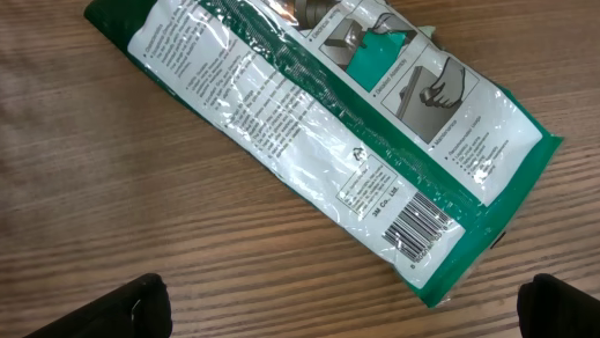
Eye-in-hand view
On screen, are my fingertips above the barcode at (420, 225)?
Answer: No.
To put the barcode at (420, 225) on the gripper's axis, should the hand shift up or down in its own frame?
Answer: Move down.
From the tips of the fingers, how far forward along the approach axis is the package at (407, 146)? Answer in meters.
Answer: 0.135m more.
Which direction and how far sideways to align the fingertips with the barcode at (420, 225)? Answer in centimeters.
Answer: 4.4cm to the right, roughly.
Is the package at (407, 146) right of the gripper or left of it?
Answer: right
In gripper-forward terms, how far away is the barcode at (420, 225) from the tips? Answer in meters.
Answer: 0.120m.
